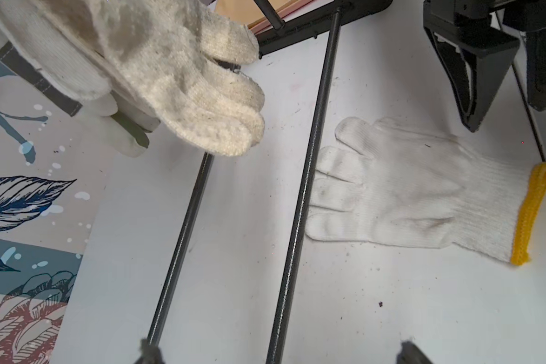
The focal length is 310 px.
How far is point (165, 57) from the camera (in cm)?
19.9
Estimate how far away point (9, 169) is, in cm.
59.3
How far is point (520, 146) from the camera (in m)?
0.253
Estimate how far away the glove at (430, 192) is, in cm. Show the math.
Actual size: about 9.7 cm
Edge pixels: (423, 247), (438, 135)
Apparent size = sqrt((438 - 423)^2 + (247 - 135)^2) = 113 px
Depth = focal length * actual size / apparent size = 310 * 9.7 / 113 = 26.6 cm
